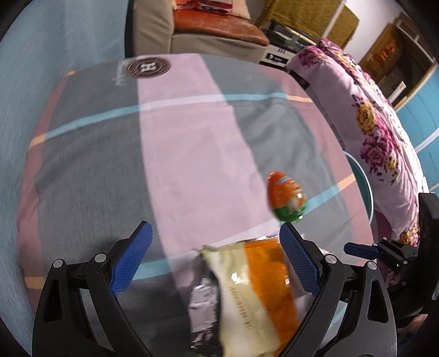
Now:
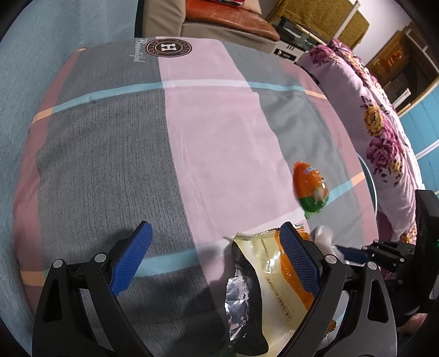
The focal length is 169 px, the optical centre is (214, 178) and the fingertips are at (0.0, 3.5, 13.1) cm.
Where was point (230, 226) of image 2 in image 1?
[199, 239]
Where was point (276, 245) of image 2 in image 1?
[245, 256]
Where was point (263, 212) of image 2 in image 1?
[233, 225]
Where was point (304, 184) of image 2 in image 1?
[278, 195]
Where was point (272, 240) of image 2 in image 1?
[240, 252]
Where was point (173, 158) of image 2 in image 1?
[147, 178]
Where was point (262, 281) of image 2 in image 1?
[225, 290]
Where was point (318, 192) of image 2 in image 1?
[292, 203]
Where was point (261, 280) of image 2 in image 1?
[225, 289]
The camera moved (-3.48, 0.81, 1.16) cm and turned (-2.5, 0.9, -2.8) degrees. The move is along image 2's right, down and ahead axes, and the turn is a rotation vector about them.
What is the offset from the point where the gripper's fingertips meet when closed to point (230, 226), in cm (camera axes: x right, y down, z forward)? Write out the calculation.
In image 1: (199, 239)
Lens distortion: small
With the camera's turn undone = (199, 239) rotated by (2.5, -0.9, 2.8) degrees = (194, 230)
Parallax in x = 194 - 230 = -36 px
Pixels from centre = 194 - 214 = -20 px
Depth = (focal length * move right - pixels from centre * move ahead) / parallax = (169 * (-3.48) - (-20) * 1.16) / (-36) = (-588.12 - (-23.2)) / (-36) = -564.92 / (-36) = 15.7 cm
Right of the camera = (x - centre x) * depth / focal length = (230 - 214) * 15.7 / 169 = 1.5 cm
Down from the camera = (y - centre y) * depth / focal length = (226 - 178) * 15.7 / 169 = 4.5 cm
From the fingertips = (right, down, depth) - fingertips = (1.5, 4.5, 15.7) - (0.0, 3.5, 13.1) = (1.5, 1.0, 2.6) cm
Between the fingers? no
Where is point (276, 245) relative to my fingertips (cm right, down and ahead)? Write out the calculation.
In image 1: (245, 256)
Lens distortion: too large to triangulate
Depth by eye: about 14.3 cm
Right of the camera: about 5.9 cm
Down from the camera: about 6.2 cm
From the fingertips = (right, down, depth) - fingertips = (5.9, 6.2, 14.3) - (0.0, 3.5, 13.1) = (5.9, 2.7, 1.2) cm
Between the fingers? no
